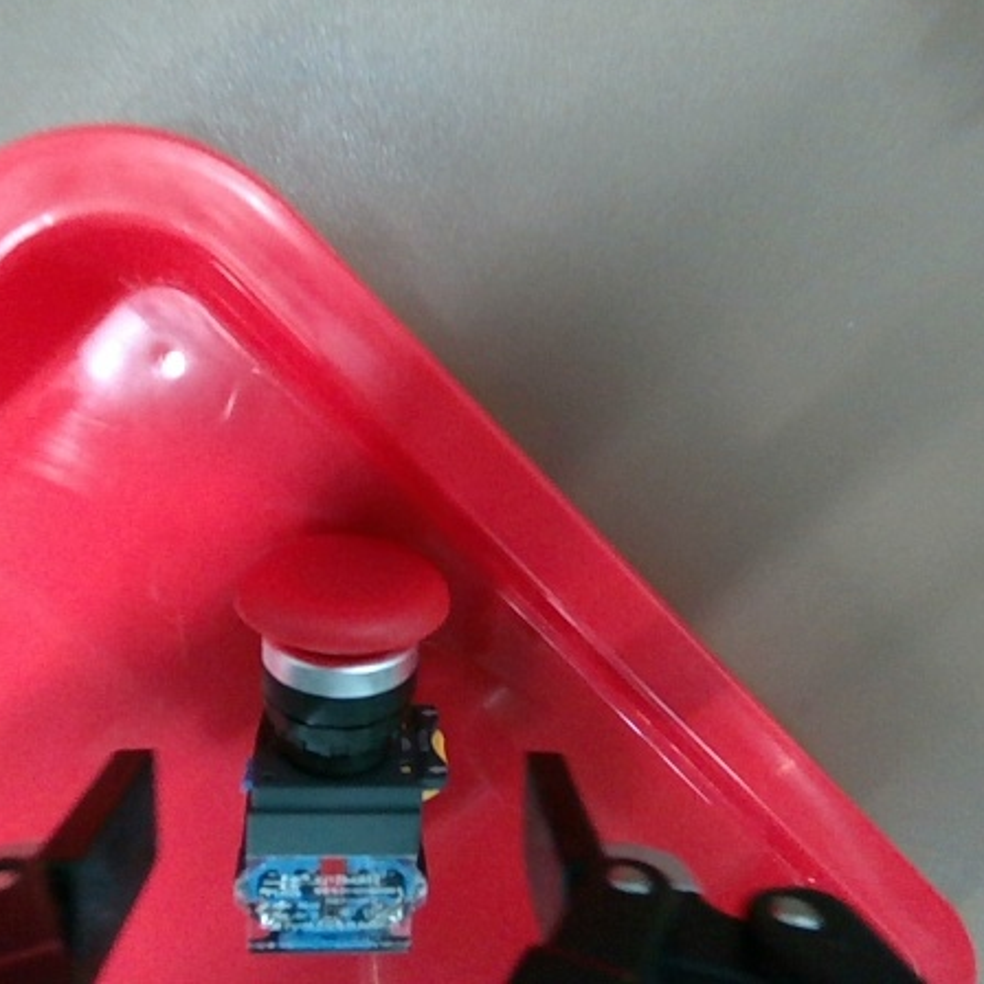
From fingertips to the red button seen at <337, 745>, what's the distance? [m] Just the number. 0.019
